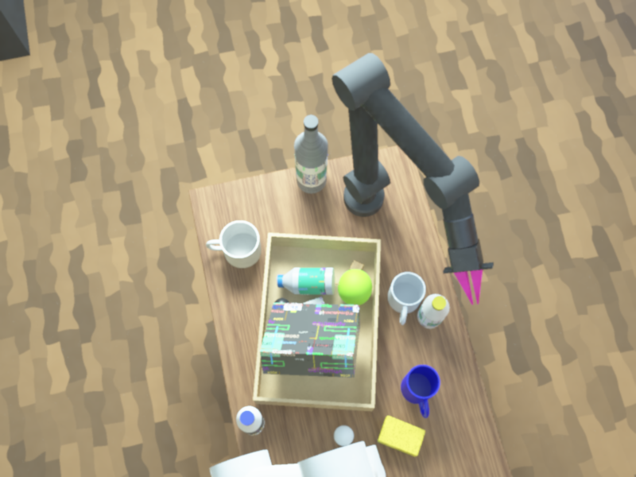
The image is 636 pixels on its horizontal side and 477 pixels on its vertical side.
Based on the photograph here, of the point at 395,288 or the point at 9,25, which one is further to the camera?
the point at 9,25

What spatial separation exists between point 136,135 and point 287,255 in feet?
3.547

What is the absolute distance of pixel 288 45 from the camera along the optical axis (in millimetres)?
2657

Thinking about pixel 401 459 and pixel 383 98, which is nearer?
pixel 383 98

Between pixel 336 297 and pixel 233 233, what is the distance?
11.45 inches

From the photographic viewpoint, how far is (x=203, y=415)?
2.222 metres

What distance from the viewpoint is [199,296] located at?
2.344 metres

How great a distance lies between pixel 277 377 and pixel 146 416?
784 millimetres

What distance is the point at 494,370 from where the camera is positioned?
2.271m

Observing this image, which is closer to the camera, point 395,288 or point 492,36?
point 395,288

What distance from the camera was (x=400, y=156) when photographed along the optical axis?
1799mm

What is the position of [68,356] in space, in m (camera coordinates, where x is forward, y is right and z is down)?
(2.279, -0.795, 0.376)

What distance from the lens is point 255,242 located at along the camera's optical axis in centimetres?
171.9

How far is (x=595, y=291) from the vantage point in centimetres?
235.8

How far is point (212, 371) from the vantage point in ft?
7.433

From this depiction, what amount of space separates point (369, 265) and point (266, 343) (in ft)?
1.173

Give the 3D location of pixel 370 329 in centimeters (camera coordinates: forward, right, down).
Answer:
(165.3, 12.2, 21.1)
